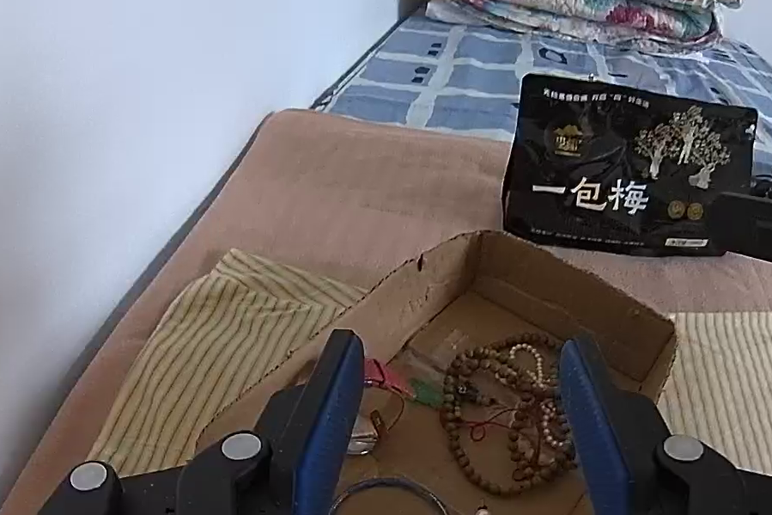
If the image were rotated by four quarter turns, would the shallow cardboard box near (594, 306) sit on the right or left?
(A) left
(B) right
Answer: (B)
Because of the black snack bag near (629, 168), which side of the frame is the risky lane, right or left?
(A) left
(B) right
Answer: (B)
